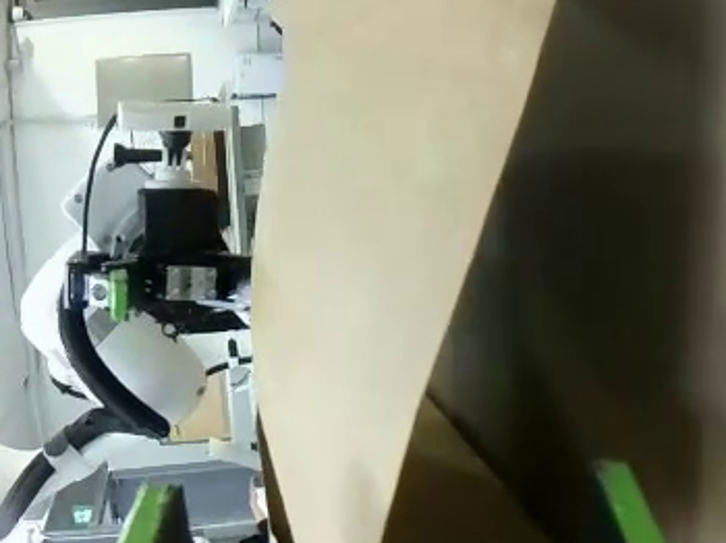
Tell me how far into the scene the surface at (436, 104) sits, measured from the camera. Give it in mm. 167mm
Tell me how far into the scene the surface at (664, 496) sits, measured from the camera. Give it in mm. 180mm
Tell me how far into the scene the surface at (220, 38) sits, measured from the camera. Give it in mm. 5546mm
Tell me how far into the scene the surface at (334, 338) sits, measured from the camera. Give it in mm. 213mm
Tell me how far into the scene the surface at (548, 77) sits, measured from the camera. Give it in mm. 228mm
